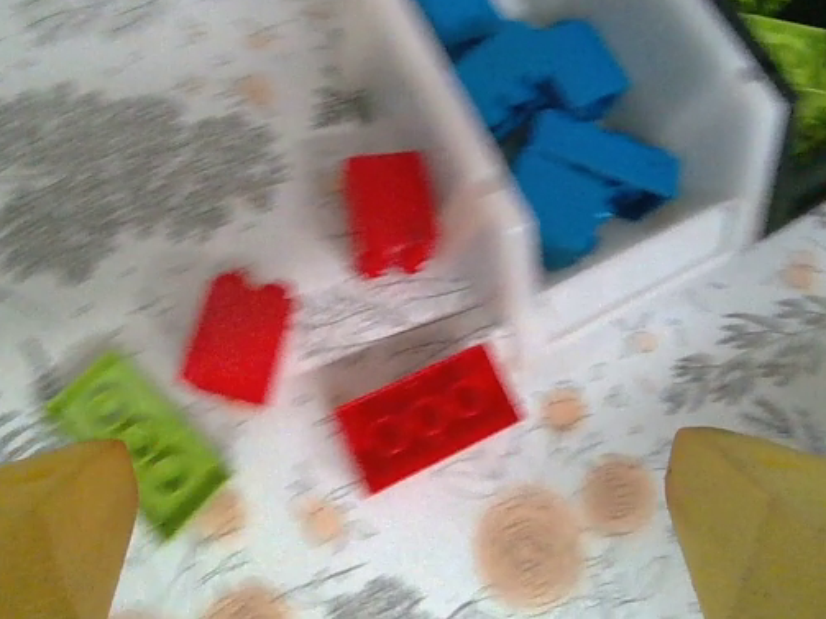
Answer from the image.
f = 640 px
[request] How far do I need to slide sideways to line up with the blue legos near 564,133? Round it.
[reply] right: 3 inches
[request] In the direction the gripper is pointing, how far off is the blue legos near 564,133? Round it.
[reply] 7 inches
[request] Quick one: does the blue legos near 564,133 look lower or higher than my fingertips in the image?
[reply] higher
